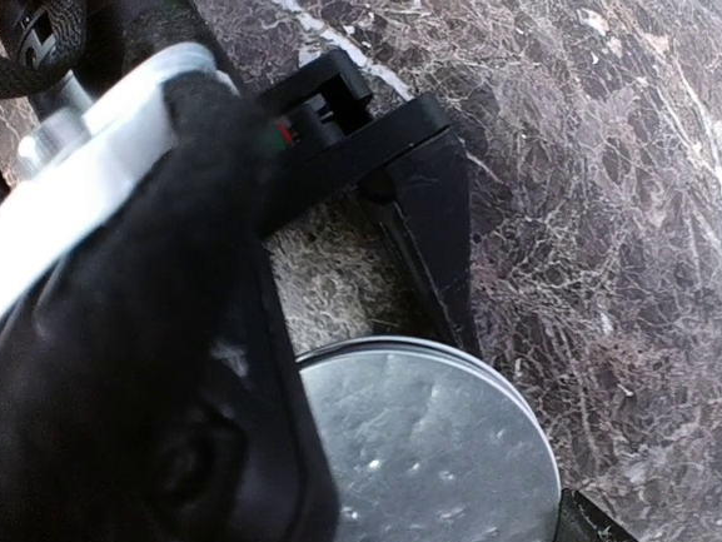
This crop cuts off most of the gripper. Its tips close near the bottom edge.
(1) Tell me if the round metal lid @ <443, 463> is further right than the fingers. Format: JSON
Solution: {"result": true}
